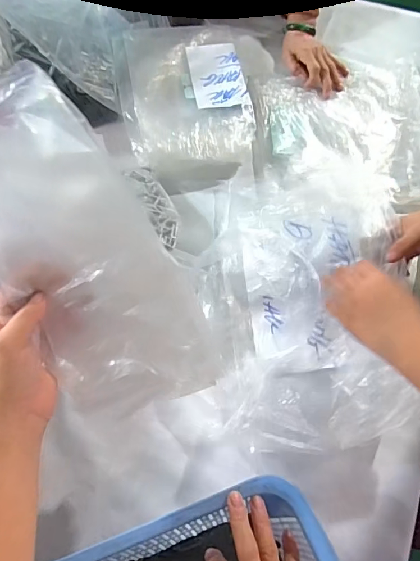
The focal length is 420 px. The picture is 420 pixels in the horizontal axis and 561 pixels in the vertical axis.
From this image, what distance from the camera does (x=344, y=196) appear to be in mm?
560

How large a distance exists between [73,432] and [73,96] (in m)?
0.519

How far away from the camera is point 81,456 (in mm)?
504

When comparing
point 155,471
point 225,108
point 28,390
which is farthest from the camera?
point 225,108

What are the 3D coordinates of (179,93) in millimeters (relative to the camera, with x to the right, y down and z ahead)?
(-50, -305, 691)

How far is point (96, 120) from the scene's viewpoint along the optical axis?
2.339ft

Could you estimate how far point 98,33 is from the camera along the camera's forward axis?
2.307ft

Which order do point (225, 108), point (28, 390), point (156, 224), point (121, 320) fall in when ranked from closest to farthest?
point (28, 390) < point (121, 320) < point (156, 224) < point (225, 108)

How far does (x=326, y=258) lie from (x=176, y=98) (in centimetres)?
36.5

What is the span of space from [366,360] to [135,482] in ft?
0.988

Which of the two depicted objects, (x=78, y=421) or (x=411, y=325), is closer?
(x=411, y=325)

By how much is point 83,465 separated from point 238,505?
21.0 cm

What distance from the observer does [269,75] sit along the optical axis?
78.0cm

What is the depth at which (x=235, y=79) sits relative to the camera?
70.4 centimetres

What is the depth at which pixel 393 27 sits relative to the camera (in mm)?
805

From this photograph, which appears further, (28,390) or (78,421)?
(78,421)

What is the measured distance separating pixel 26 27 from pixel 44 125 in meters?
0.424

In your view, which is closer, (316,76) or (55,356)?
(55,356)

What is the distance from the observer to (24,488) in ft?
0.983

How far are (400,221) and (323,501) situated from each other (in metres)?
0.345

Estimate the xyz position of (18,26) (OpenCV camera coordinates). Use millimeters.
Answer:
(-281, -374, 623)

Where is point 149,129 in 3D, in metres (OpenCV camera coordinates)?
(-0.094, -0.233, 0.652)

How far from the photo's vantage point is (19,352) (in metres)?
0.320
